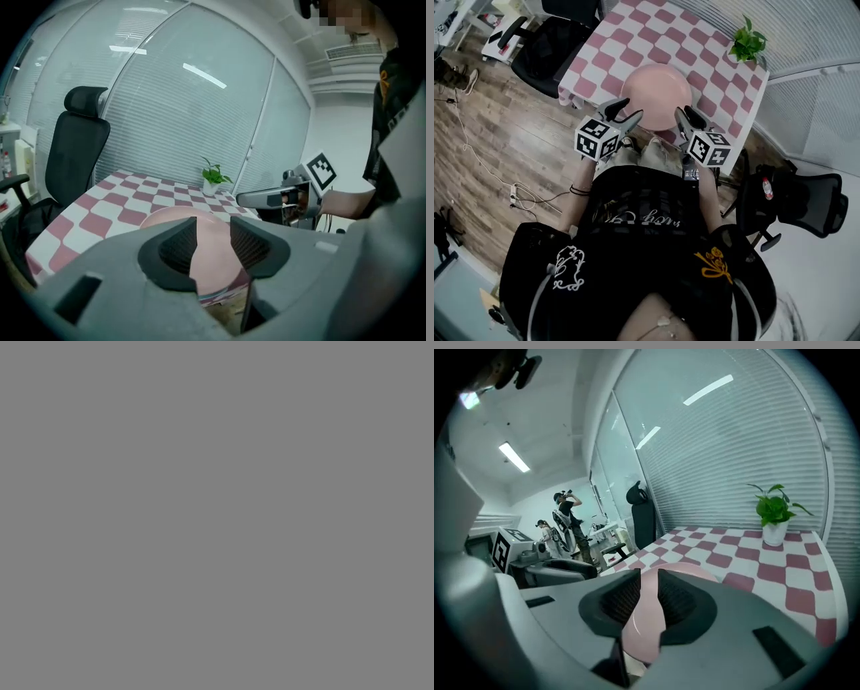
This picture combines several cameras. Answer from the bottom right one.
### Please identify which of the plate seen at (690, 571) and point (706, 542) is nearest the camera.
plate seen at (690, 571)

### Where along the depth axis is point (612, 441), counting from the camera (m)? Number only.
1.067

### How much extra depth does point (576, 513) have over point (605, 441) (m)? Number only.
1.882

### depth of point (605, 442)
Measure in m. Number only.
1.223

